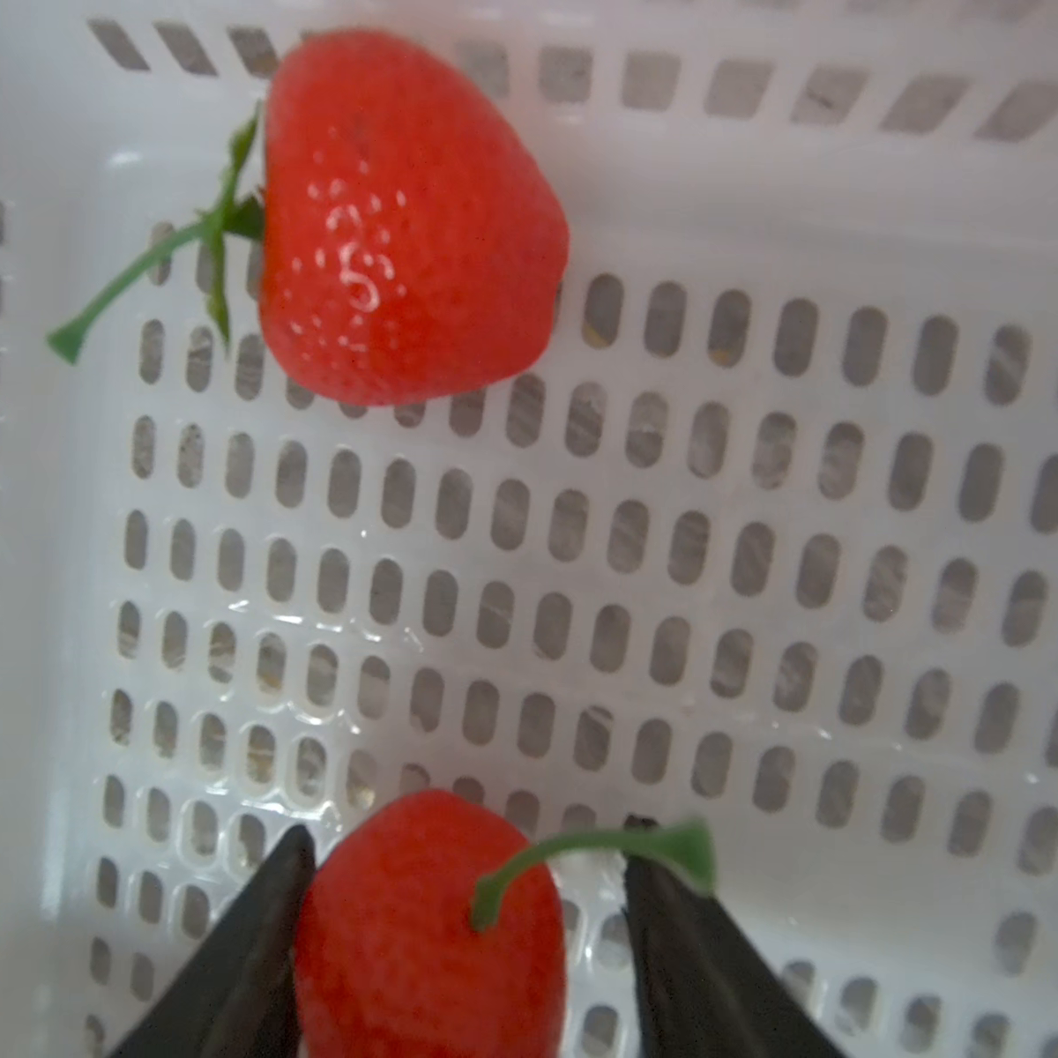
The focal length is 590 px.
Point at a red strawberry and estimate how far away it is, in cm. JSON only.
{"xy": [413, 986], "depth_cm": 6.9}
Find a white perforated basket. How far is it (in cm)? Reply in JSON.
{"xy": [877, 560], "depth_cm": 9.5}
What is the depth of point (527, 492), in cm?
10.4
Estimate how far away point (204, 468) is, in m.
0.112
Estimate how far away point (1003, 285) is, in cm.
8.9
